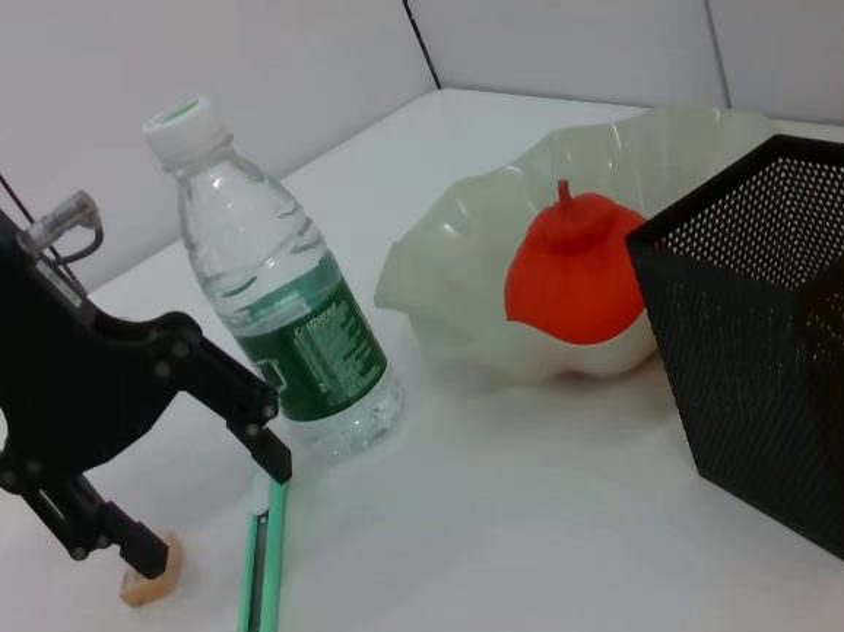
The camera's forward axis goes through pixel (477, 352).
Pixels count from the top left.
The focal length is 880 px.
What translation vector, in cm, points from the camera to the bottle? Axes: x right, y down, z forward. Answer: (-9.3, -3.8, 38.6)
